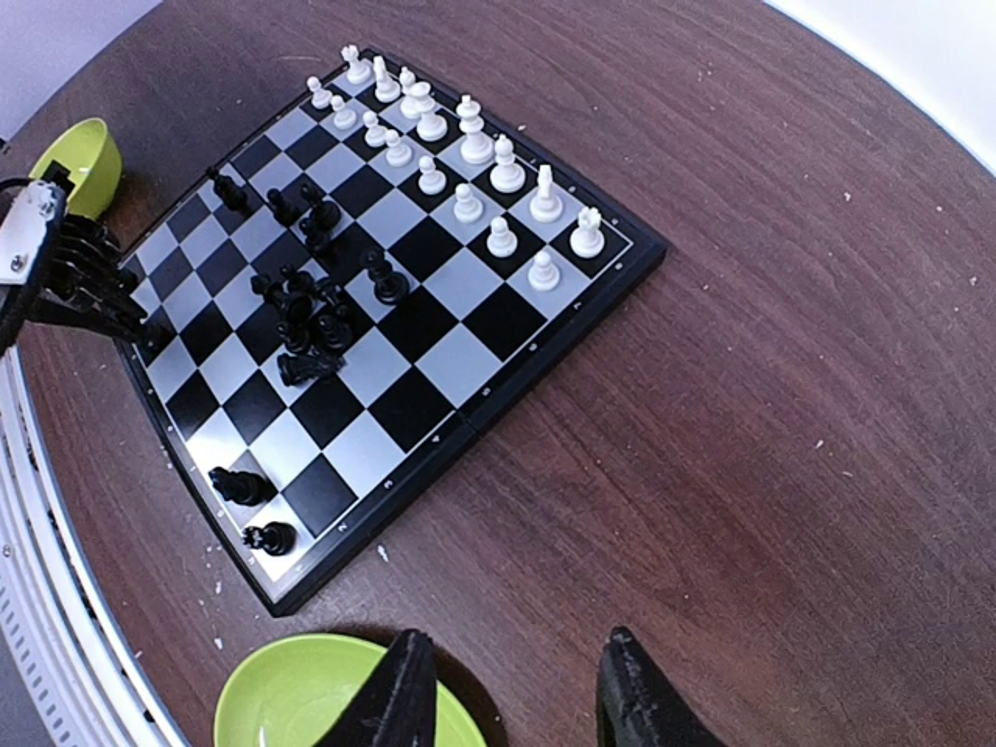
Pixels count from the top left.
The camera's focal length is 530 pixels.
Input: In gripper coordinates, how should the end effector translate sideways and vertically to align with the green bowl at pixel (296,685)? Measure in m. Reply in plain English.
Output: The sideways and vertical offset from the gripper's axis to the green bowl at pixel (296,685) is 0.109 metres left and 0.151 metres down.
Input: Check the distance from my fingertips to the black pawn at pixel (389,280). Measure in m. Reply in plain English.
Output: The black pawn at pixel (389,280) is located 0.213 metres from the end effector's fingertips.
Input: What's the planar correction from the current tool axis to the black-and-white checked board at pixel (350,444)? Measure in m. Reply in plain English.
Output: In the gripper's own frame, pointing the fingers straight at the black-and-white checked board at pixel (350,444) calls for a shift of 0.079 metres left and 0.048 metres down.
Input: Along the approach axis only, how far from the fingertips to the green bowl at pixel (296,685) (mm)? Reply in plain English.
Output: To be level with the green bowl at pixel (296,685), the gripper must still advance 77 millimetres.
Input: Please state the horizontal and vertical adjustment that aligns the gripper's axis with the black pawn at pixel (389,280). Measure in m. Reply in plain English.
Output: The in-plane displacement from the gripper axis to the black pawn at pixel (389,280) amounts to 0.063 metres left and 0.021 metres up.
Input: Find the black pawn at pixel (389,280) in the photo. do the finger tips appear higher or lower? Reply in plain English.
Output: In the photo, the finger tips appear lower than the black pawn at pixel (389,280).
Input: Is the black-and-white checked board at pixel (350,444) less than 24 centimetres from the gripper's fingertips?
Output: Yes
